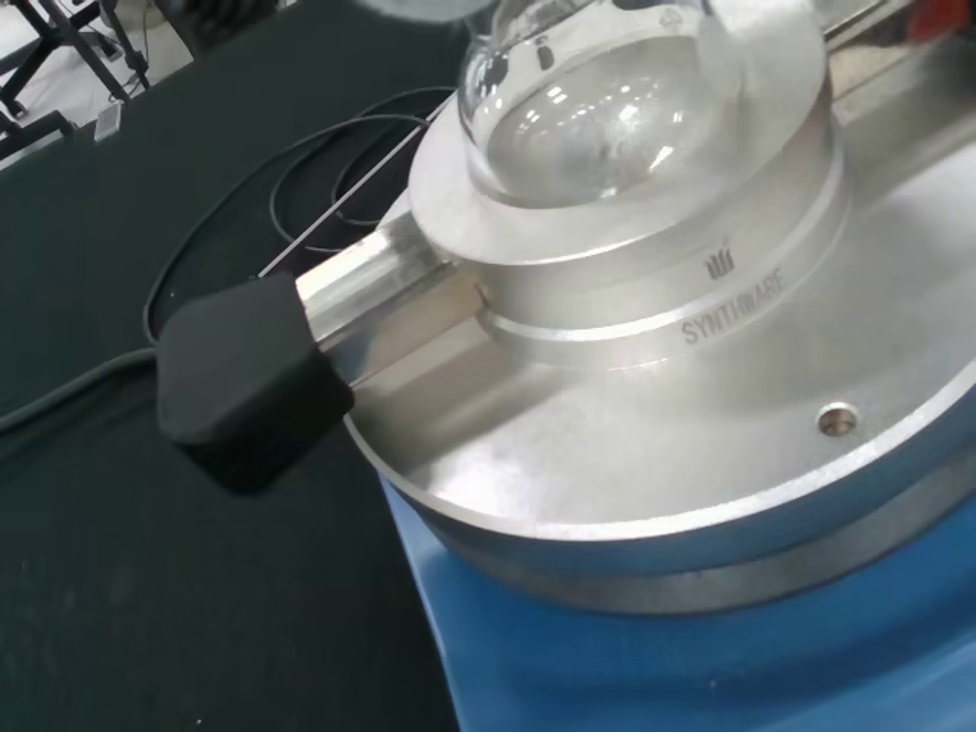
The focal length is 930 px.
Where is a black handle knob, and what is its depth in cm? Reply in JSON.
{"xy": [246, 383], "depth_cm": 16.2}
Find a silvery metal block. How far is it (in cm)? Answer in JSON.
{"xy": [641, 292], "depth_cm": 15.0}
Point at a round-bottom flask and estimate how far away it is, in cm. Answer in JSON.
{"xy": [610, 92], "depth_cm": 16.1}
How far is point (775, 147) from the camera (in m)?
0.143
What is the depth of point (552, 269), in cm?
14.9
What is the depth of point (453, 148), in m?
0.180
